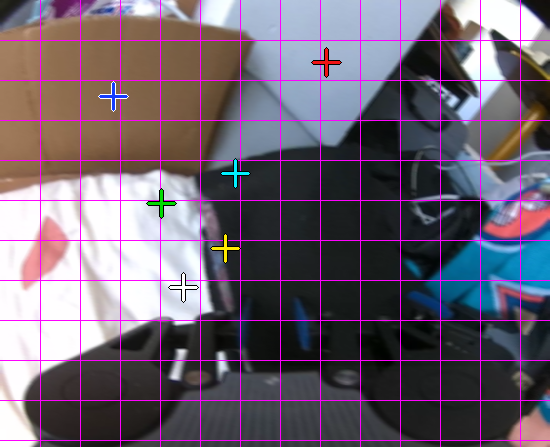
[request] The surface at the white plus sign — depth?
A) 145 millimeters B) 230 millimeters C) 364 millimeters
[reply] B)
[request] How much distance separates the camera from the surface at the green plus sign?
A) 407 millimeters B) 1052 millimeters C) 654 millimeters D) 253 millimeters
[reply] D)
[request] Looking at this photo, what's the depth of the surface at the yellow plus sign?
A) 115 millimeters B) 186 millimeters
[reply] B)
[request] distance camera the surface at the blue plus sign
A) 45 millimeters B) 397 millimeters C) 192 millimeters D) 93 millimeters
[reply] C)
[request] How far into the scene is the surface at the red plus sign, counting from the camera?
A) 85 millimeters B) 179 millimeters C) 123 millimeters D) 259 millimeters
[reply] D)
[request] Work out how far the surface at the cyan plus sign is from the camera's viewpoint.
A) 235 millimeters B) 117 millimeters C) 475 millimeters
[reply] A)
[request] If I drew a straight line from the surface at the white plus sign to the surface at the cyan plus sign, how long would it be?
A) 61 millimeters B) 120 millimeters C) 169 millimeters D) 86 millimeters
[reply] B)
